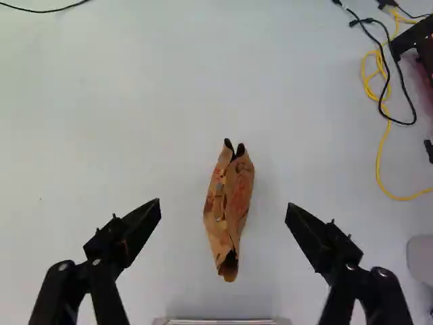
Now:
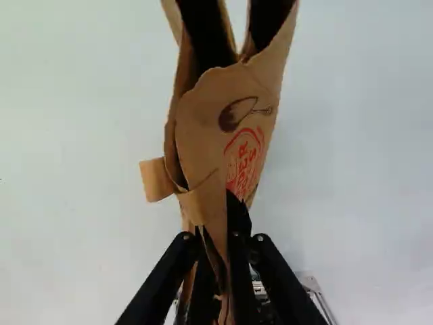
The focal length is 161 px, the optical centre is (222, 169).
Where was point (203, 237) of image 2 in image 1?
on the gripper
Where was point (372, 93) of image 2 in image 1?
[316, 170]
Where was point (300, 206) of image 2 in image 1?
[274, 247]
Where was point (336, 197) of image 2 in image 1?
hidden
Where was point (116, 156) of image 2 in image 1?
[144, 191]
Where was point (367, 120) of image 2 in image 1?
[315, 186]
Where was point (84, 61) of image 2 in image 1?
[143, 132]
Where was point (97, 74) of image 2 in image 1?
[149, 140]
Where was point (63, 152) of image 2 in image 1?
[105, 184]
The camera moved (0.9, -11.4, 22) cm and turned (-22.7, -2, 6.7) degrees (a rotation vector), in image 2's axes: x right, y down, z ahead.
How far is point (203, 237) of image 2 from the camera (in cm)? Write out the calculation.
Same point in image 1: it moves with the camera, so can't triangulate
Depth by eye ≈ 12.4 cm
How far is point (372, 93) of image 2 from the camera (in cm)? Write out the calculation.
Same point in image 1: (316, 170)
Lens distortion: too large to triangulate
Depth by eye ≈ 47.3 cm
